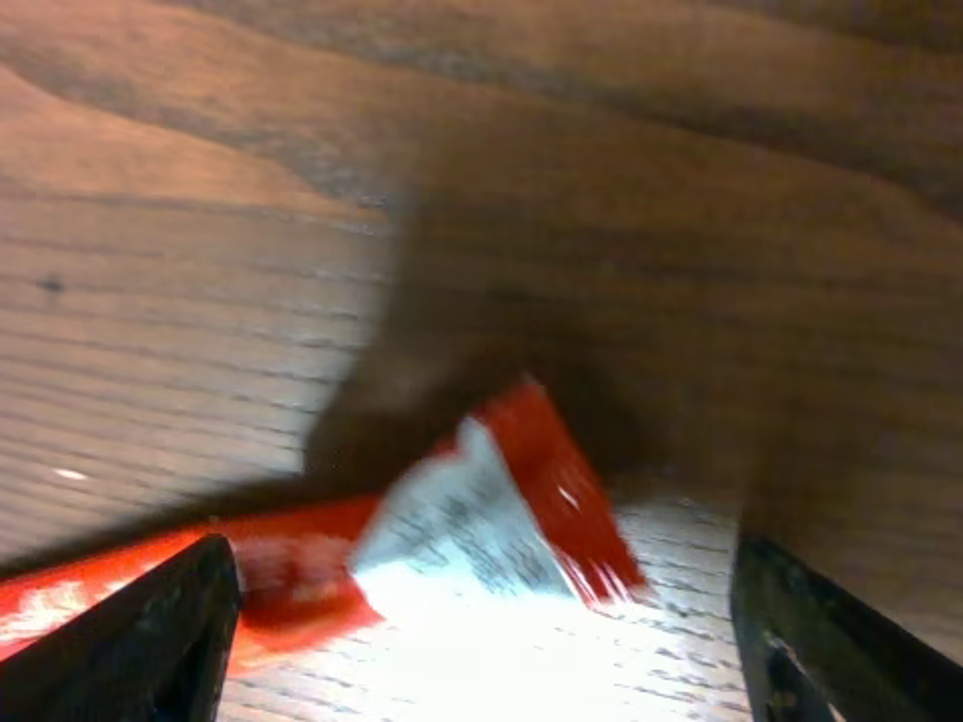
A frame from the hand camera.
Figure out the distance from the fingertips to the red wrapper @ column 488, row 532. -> I estimate 0.5 inches.
